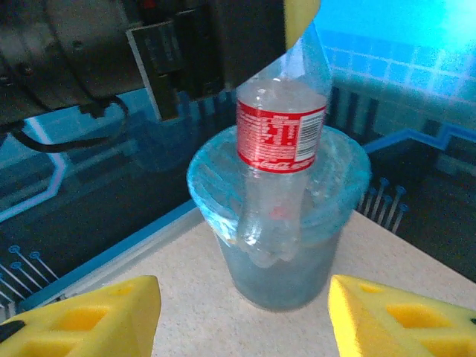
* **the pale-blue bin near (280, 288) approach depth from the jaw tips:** 29.3 cm
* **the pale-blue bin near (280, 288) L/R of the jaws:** right
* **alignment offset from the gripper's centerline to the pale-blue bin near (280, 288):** right by 6.6 cm / down by 30.7 cm
